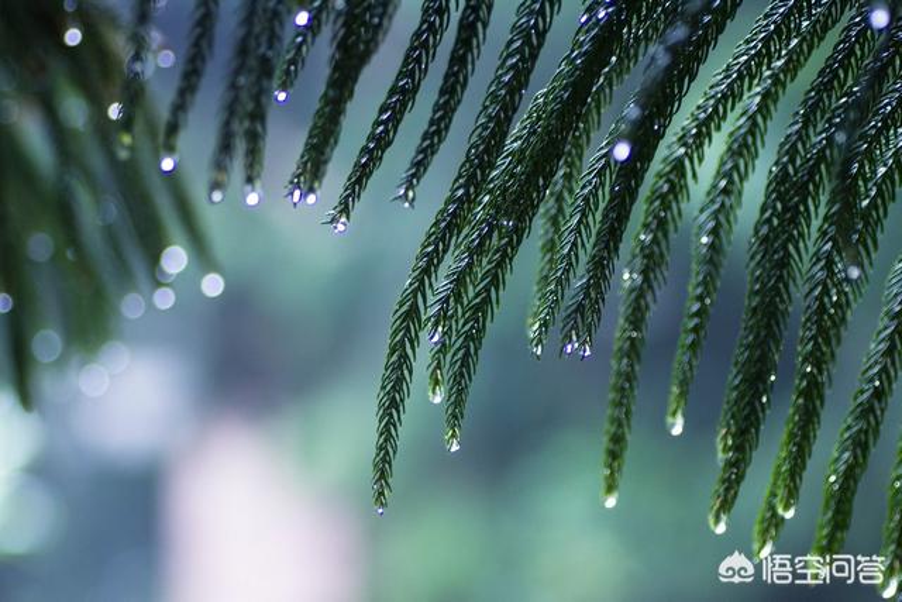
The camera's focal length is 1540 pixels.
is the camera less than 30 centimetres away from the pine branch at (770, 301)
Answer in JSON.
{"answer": false}
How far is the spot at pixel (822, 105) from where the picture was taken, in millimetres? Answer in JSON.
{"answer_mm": 471}
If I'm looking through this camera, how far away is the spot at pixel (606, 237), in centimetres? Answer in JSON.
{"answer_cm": 46.3}
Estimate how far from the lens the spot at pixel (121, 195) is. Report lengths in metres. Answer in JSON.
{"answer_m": 0.527}
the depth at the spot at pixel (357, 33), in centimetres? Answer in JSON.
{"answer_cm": 46.7}
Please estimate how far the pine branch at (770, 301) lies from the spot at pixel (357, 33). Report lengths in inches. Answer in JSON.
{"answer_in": 5.9}
